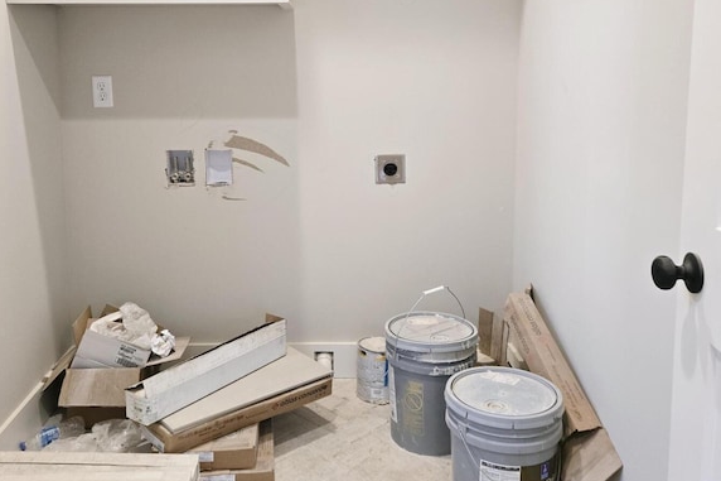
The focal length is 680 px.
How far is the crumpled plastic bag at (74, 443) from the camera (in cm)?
230.5
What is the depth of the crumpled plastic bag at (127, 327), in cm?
258.6
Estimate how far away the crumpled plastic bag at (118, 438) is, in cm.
233.2
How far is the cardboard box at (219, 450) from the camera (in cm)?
218.0
